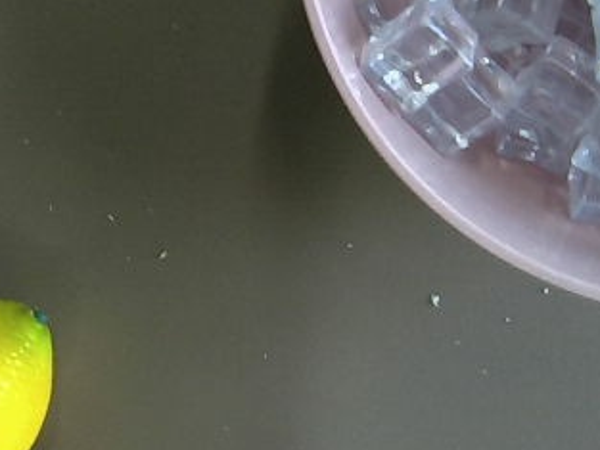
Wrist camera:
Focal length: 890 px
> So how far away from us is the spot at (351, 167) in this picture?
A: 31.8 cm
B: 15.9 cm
A: 31.8 cm
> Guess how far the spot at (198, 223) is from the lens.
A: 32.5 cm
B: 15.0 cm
A: 32.5 cm
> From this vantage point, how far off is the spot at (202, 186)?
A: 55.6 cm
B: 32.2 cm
B: 32.2 cm
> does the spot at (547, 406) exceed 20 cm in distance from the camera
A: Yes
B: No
A: Yes
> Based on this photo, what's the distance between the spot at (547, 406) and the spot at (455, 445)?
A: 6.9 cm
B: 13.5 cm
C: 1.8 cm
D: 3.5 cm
D: 3.5 cm
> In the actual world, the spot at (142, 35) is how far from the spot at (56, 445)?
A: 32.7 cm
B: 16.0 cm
B: 16.0 cm
